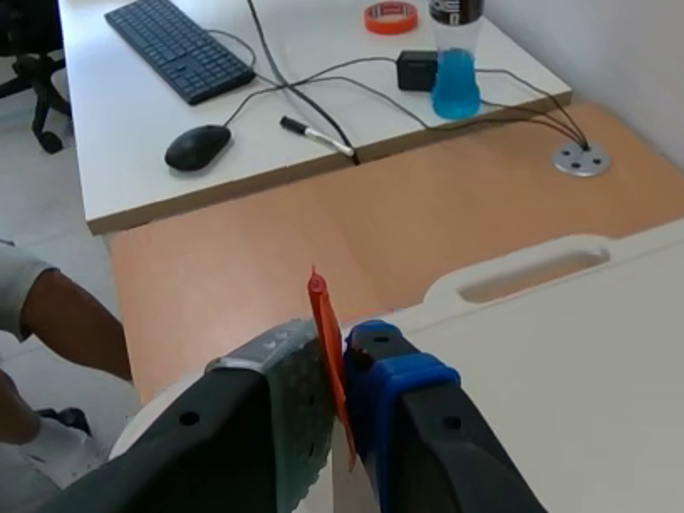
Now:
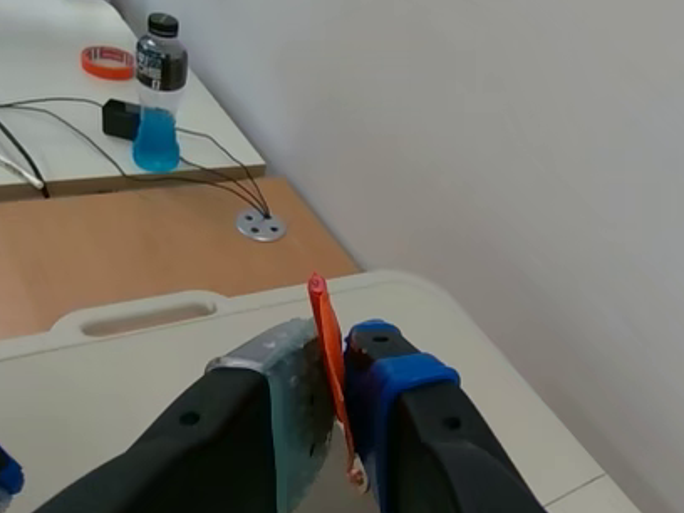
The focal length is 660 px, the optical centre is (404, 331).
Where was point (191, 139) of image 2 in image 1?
[489, 78]
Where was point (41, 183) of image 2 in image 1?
[351, 150]
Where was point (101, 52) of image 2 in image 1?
[381, 9]
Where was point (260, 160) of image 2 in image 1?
[565, 86]
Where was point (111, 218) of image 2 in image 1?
[422, 176]
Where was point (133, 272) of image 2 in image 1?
[455, 230]
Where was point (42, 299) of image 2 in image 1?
[372, 269]
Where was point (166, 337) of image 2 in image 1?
[558, 298]
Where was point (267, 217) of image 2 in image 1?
[586, 148]
